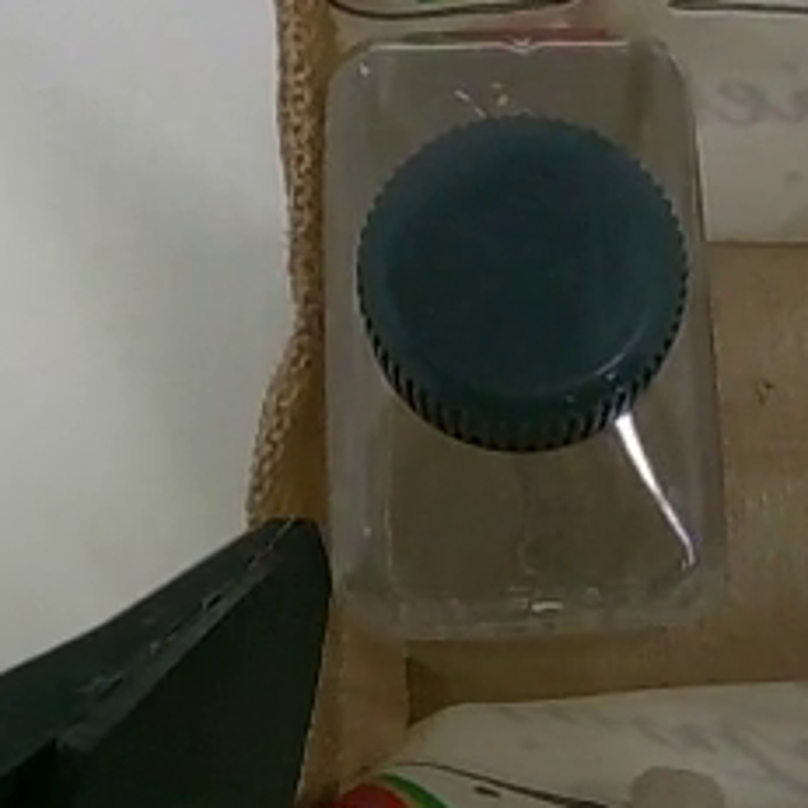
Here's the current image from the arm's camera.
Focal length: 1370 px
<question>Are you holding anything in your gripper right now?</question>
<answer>No, nothing appears to be held.</answer>
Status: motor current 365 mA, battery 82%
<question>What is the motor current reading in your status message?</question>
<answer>The motor current is 365 mA.</answer>
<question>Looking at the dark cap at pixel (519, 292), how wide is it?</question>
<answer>approx. 0.035 m</answer>
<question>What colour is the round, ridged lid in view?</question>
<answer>The lid is a dark blue-teal colour.</answer>
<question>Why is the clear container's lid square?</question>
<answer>It isn't square; the lid is round.</answer>
